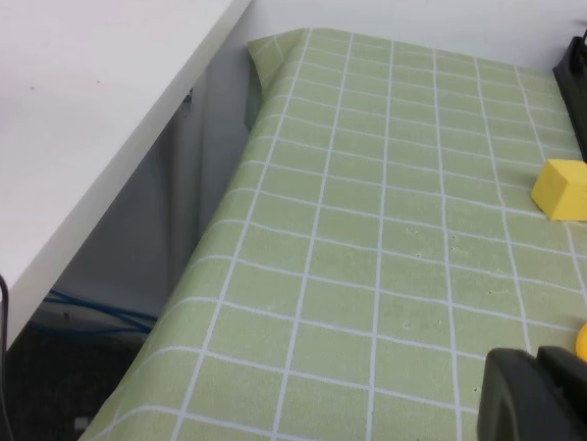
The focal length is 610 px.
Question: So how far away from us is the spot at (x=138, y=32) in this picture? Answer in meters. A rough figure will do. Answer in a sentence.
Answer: Measured from the camera, the spot at (x=138, y=32) is 0.66 m away.

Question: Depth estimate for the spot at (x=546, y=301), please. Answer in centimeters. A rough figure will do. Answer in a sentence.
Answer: Seen from the camera, the spot at (x=546, y=301) lies at a depth of 42 cm.

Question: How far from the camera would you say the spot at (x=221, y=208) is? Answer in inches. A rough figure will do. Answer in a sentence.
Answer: From where the picture was taken, the spot at (x=221, y=208) is about 19 in away.

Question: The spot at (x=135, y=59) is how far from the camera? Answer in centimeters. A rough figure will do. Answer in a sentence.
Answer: The range from the camera to the spot at (x=135, y=59) is 61 cm.

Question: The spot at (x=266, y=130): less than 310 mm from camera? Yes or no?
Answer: no

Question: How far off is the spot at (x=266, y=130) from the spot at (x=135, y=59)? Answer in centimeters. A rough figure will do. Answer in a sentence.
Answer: The actual distance between the spot at (x=135, y=59) and the spot at (x=266, y=130) is close to 16 cm.

